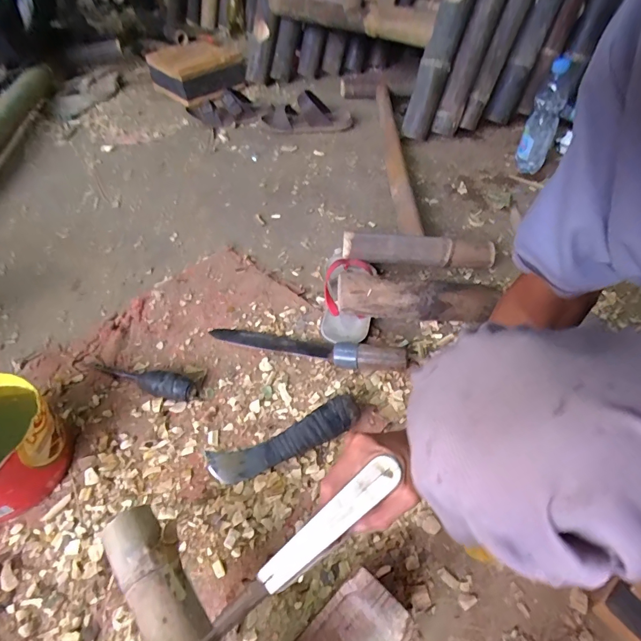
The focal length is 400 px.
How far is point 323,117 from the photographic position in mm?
1044

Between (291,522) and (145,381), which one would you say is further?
(145,381)

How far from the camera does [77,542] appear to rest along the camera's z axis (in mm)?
457

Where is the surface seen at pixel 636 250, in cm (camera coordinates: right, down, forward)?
(20.3, -4.5, 26.0)

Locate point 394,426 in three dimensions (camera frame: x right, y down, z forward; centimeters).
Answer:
(10.1, 14.3, 54.8)

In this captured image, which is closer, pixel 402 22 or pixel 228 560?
pixel 228 560

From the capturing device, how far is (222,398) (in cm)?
57.5

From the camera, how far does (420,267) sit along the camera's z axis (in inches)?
28.77

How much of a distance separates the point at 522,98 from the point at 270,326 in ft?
2.90

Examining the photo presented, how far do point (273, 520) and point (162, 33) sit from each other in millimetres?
1549

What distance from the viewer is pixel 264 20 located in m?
1.02

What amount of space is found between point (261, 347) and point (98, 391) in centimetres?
24.0

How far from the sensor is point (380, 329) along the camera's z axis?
25.92 inches

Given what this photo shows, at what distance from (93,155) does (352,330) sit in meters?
0.89

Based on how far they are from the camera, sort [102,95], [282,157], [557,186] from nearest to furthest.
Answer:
[557,186]
[282,157]
[102,95]

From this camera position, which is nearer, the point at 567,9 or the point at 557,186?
the point at 557,186

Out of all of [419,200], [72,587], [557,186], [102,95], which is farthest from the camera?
[102,95]

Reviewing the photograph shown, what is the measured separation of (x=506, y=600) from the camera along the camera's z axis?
423 mm

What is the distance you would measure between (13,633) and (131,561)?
173mm

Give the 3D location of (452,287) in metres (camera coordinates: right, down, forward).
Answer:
(0.203, -0.052, 0.624)

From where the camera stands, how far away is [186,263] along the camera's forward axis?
774 millimetres

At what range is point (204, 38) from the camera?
119.5 cm

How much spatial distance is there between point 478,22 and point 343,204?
1.566 ft
